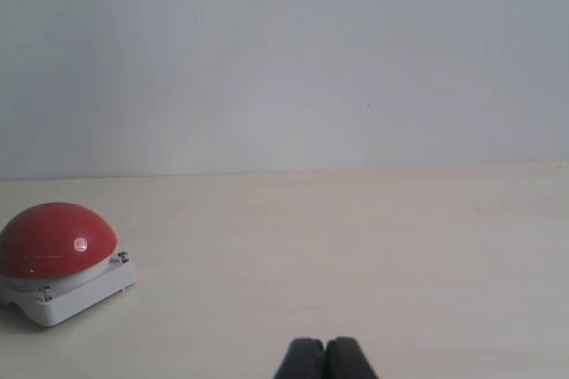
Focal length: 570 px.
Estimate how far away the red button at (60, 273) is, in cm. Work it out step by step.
Physical size ≈ 9.4 cm
Opposite edges: (26, 208), (81, 312)
Apparent size = sqrt((81 - 26)^2 + (312 - 208)^2) = 118 px
Depth = focal length * physical size / apparent size = 570 * 9.4 / 118 = 45.4 cm
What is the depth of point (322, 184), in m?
0.67
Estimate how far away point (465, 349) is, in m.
0.42
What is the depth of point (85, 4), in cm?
59.2
